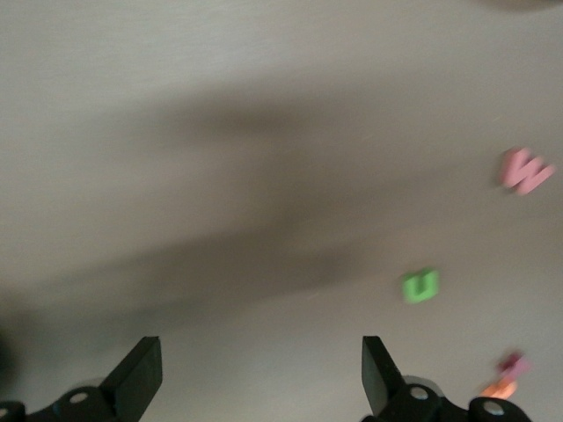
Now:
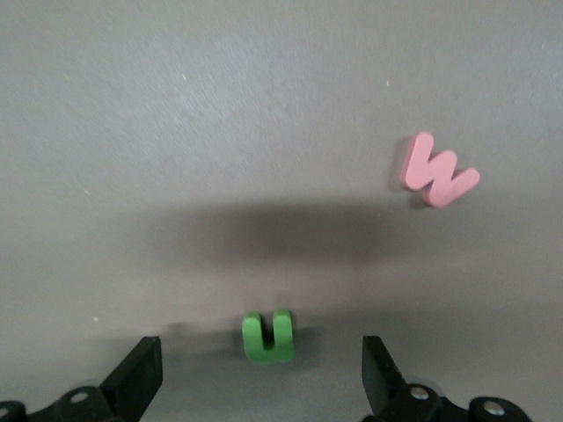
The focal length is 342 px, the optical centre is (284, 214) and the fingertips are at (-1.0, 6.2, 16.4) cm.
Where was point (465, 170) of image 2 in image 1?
[545, 167]
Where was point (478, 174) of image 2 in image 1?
[555, 167]
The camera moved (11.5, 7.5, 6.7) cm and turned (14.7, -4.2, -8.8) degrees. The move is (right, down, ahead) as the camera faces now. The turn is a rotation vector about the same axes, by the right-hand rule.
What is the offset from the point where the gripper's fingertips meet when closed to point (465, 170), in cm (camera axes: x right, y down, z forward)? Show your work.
In image 1: (545, 167)
Lens distortion: small
With the camera's turn undone = (545, 167) rotated by (-14.7, 4.2, 8.8) degrees = (589, 301)
Shift in y = 301 - 170 = 131 px
Pixels from centre = 301 - 214 = 87 px
Depth = (focal length * move down - pixels from centre * move ahead) / shift = (342 * 7.5 - 87 * 6.7) / 131 = (2565 - 582.9) / 131 = 1982.1 / 131 = 15.1 cm
Right of the camera = (x - centre x) * depth / focal length = (465 - 284) * 15.1 / 342 = 8.0 cm
Down from the camera = (y - centre y) * depth / focal length = (170 - 214) * 15.1 / 342 = -1.9 cm
From the fingertips = (right, down, depth) - fingertips = (8.0, -1.9, 15.1) - (-1.0, 6.2, 16.4) = (9.0, -8.1, -1.3) cm
If I closed now, would that point be between the fingertips? no
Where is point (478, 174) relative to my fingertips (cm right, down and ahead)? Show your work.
In image 1: (555, 167)
Lens distortion: small
With the camera's turn undone = (555, 167) rotated by (-14.7, 4.2, 8.8) degrees = (600, 302)
Shift in y = 302 - 174 = 128 px
Pixels from centre = 302 - 214 = 88 px
Depth = (focal length * move down - pixels from centre * move ahead) / shift = (342 * 7.5 - 88 * 6.7) / 128 = (2565 - 589.6) / 128 = 1975.4 / 128 = 15.4 cm
Right of the camera: about 8.9 cm
Down from the camera: about -1.8 cm
From the fingertips = (right, down, depth) - fingertips = (8.9, -1.8, 15.4) - (-1.0, 6.2, 16.4) = (9.9, -8.0, -1.0) cm
If I closed now, would that point be between the fingertips? no
